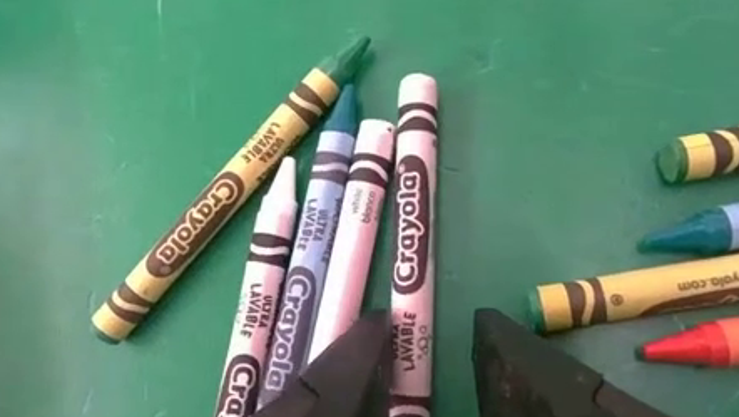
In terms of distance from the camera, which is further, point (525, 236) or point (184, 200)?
point (184, 200)

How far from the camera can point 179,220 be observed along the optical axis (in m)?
0.12

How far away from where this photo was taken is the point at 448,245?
4.55 inches

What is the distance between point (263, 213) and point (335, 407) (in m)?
0.06

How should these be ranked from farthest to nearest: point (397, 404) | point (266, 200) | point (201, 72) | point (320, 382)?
point (201, 72)
point (266, 200)
point (397, 404)
point (320, 382)

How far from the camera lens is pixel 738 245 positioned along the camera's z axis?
9.8 cm

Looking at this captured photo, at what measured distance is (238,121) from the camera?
0.14m

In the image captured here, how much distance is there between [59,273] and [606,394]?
13.0 centimetres

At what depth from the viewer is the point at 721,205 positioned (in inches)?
4.10

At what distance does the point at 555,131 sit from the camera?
0.12m

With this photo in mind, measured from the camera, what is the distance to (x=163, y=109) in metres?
0.14

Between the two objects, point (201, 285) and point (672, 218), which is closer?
point (672, 218)

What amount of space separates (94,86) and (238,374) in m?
0.09

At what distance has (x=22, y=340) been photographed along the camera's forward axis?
0.14m

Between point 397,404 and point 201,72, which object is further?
point 201,72

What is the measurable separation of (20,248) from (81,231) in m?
0.02

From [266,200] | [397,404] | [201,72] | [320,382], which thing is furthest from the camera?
[201,72]

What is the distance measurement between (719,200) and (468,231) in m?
0.05

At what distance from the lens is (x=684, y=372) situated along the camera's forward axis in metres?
0.10

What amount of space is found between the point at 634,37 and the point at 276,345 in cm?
10.2

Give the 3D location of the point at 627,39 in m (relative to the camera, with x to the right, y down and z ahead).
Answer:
(0.057, -0.037, 0.119)

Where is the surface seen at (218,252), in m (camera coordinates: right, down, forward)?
(-0.036, 0.010, 0.128)

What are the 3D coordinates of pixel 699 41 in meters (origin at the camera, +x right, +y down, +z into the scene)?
(0.070, -0.036, 0.115)
